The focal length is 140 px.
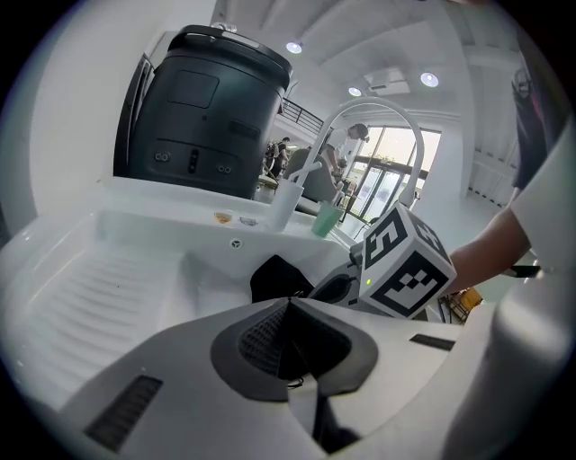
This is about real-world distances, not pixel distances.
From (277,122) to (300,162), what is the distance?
5332 millimetres

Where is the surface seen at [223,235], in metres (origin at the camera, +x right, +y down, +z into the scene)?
(-0.121, 0.009, 0.248)

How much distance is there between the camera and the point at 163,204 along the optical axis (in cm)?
21.4

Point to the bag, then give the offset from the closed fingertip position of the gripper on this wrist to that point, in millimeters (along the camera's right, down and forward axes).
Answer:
[277,275], offset (-29, 54, 209)

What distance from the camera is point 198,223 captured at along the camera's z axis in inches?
8.72

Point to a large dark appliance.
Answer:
[202, 108]

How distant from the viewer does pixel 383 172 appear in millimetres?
4456

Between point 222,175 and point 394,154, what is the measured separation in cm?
629.7

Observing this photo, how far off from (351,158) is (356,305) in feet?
23.551

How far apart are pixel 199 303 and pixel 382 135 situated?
7334mm

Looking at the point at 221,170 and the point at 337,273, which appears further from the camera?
the point at 221,170

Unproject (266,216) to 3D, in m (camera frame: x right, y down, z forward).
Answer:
(-0.046, -0.034, 0.316)

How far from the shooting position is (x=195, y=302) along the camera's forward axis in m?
0.208

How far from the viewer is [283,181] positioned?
0.896 feet

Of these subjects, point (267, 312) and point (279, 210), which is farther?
point (279, 210)

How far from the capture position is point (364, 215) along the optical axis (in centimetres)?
511.4

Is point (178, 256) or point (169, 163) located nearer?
point (178, 256)

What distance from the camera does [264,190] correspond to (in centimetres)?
132.7

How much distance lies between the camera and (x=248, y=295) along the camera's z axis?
0.296 meters
